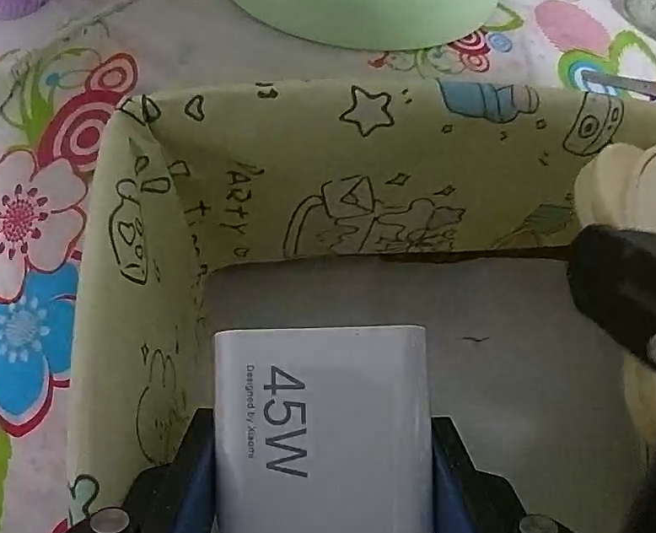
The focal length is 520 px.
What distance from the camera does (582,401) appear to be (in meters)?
0.187

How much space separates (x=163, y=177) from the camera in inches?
5.07

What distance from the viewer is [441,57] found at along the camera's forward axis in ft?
0.849

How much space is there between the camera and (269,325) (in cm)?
18.8

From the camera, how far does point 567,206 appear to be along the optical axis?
0.164m

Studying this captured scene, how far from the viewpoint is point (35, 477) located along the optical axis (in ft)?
0.546

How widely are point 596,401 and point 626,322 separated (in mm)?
134

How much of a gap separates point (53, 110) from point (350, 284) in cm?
17.6

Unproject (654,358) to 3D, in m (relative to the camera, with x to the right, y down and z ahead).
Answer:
(0.050, 0.013, 0.067)

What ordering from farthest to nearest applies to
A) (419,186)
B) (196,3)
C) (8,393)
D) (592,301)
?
1. (196,3)
2. (8,393)
3. (419,186)
4. (592,301)

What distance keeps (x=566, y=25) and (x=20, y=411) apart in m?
0.367

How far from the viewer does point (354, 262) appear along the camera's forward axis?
19.9 cm

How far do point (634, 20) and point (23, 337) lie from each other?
1.365ft

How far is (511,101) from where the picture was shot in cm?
12.4

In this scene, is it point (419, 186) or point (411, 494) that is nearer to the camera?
point (411, 494)

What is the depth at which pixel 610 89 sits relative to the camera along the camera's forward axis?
0.871 feet

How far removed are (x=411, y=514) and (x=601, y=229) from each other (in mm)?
67

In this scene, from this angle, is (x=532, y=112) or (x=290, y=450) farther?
(x=532, y=112)

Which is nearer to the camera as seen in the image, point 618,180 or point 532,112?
point 618,180

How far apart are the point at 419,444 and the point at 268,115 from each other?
0.083m

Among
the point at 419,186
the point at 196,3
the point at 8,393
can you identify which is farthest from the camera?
the point at 196,3

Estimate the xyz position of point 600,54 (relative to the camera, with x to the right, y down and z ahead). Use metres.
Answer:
(0.173, -0.137, 0.277)

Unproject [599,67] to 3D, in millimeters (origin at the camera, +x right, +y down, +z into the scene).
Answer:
(168, -125, 272)
